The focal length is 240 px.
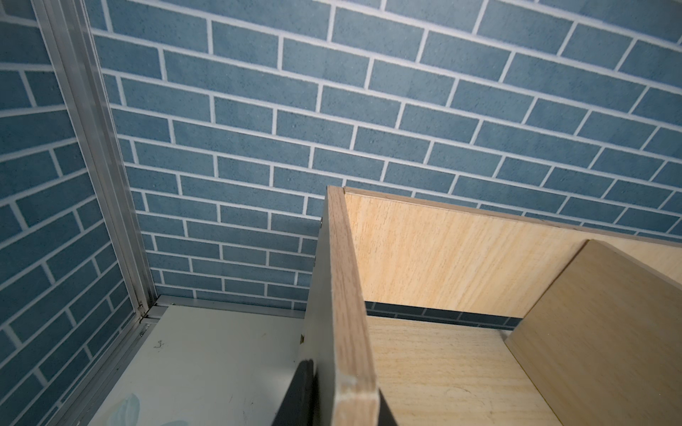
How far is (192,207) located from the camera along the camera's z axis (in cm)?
43.0

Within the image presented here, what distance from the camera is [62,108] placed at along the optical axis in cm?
31.1

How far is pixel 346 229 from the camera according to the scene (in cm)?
11.2

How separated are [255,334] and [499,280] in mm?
433

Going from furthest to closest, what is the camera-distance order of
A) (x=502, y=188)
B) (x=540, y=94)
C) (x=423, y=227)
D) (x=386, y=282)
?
(x=502, y=188) → (x=540, y=94) → (x=386, y=282) → (x=423, y=227)

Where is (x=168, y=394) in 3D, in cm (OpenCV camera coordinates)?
(-25.6, 24.8, 36.4)

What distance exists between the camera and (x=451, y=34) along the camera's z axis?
0.316 metres

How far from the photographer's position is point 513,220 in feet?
0.537

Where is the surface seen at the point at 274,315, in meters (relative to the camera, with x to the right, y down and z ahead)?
(-0.131, 0.189, 0.512)

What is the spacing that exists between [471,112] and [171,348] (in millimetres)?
622

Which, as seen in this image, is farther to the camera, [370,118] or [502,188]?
[502,188]

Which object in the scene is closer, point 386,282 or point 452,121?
point 386,282

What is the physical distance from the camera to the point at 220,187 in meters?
0.413

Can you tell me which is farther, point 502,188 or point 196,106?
point 502,188

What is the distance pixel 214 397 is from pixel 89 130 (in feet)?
1.353

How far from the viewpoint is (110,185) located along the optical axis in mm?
382

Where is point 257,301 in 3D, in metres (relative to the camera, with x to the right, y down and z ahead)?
(-0.177, 0.169, 0.541)

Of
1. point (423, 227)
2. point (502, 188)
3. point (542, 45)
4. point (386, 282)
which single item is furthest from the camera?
point (502, 188)

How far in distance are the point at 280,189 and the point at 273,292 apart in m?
0.232

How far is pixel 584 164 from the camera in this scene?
0.403 metres

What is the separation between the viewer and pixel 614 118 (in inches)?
14.45

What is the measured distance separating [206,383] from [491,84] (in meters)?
0.612

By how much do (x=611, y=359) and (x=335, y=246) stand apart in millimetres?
203
